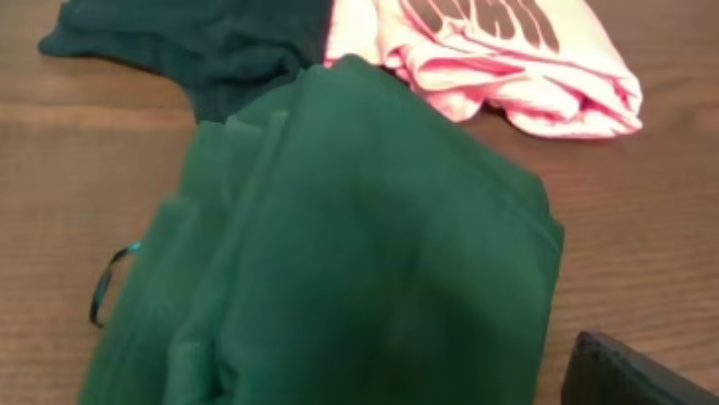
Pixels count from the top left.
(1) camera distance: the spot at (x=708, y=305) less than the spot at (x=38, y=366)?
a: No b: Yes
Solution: a
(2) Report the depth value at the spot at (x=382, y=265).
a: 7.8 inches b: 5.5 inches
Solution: a
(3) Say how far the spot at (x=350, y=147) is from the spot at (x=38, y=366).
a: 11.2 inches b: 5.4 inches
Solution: b
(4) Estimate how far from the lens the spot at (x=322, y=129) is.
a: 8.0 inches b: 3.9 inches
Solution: a
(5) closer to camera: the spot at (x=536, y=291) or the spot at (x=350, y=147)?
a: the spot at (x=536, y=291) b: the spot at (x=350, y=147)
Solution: b
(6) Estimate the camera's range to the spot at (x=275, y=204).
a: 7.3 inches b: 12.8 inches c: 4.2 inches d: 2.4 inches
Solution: a
